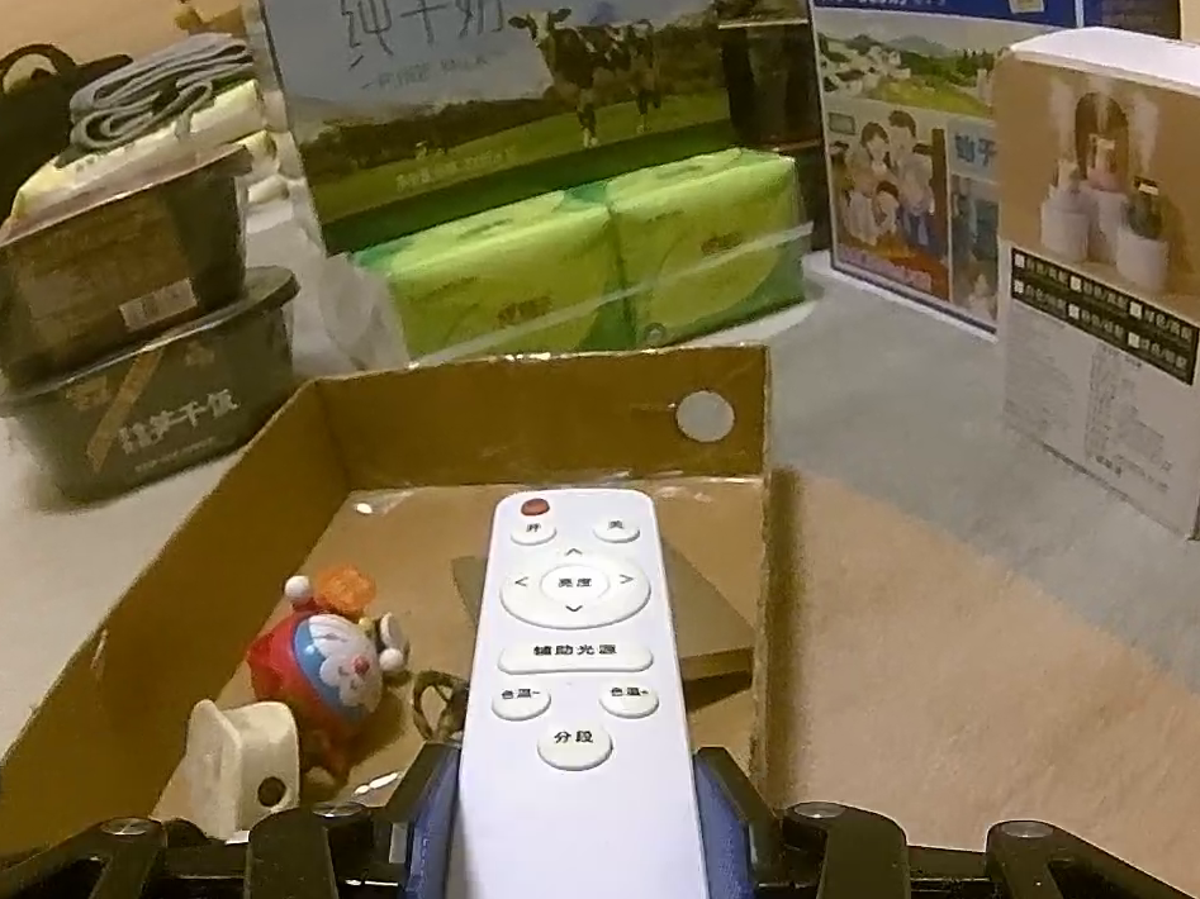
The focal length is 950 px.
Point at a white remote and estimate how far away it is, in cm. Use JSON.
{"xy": [573, 897], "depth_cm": 11.5}
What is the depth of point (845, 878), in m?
0.081
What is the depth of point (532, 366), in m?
0.404
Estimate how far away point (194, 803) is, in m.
0.274
